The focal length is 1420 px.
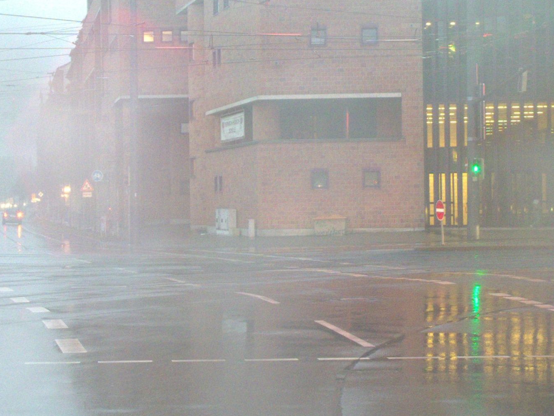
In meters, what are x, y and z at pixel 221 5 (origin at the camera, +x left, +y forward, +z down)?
(3.03, 76.78, -10.87)

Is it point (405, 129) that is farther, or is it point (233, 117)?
point (233, 117)

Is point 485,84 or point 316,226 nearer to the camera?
point 485,84

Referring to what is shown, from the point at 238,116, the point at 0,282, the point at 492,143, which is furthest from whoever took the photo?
the point at 238,116

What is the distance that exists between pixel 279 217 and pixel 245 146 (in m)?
6.23

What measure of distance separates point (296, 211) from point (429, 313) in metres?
7.80

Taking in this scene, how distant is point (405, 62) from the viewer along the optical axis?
216ft

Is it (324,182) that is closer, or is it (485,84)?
(485,84)

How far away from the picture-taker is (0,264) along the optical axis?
5724 centimetres

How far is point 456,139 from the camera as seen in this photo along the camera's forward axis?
65900mm

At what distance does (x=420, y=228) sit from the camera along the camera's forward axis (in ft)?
216

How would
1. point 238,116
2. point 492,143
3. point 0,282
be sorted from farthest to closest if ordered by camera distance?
point 238,116 → point 492,143 → point 0,282

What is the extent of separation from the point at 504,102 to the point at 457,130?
9.39 feet

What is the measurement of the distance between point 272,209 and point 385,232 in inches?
211

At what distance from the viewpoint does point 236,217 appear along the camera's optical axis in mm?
71776

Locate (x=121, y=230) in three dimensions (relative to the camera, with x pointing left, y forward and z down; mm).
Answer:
(8669, 78936, 1246)

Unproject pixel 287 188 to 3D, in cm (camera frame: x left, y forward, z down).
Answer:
(-48, 6631, -91)

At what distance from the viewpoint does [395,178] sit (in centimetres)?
6608

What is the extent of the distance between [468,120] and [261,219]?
10.7 metres

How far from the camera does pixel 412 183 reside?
6601 centimetres

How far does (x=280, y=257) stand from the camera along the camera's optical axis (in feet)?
218

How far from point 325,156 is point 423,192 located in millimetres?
4840

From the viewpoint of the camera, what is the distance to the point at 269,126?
67860 millimetres
